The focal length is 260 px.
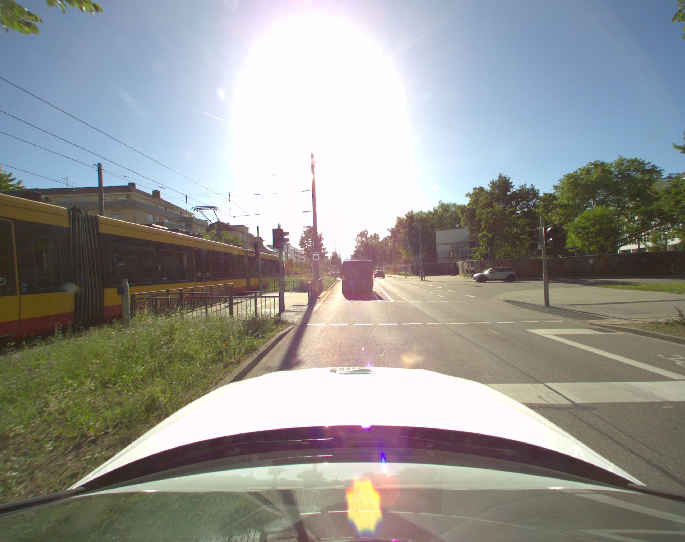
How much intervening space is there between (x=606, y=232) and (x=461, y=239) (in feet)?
78.6

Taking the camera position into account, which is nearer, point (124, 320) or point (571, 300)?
point (124, 320)

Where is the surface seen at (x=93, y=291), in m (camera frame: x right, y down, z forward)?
(-6.95, 0.60, 7.03)

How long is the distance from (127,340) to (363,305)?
8054mm

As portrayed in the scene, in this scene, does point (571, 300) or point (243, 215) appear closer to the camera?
point (571, 300)

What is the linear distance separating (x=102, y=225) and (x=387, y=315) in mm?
8984

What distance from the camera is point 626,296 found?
451 inches

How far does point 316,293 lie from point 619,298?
14198 millimetres

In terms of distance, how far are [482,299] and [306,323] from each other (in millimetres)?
9343

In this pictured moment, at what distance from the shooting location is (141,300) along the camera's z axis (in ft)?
26.7

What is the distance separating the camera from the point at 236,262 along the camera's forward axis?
658 inches

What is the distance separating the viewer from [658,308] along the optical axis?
848cm

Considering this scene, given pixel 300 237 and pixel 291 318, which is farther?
pixel 300 237

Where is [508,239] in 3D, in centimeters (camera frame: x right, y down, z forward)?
(1920, -356, 3058)

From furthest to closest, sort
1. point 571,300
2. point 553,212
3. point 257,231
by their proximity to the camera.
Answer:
point 553,212
point 257,231
point 571,300

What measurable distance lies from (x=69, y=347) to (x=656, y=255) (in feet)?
135

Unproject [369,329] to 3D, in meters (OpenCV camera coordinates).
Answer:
(0.57, 1.55, 6.76)

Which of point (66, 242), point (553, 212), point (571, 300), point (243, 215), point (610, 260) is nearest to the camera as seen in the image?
point (66, 242)

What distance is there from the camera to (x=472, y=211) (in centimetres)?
6778

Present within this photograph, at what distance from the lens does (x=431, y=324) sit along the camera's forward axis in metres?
7.21

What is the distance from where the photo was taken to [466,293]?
15567 millimetres

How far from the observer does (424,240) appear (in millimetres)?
63422

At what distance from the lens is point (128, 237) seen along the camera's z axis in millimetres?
8314
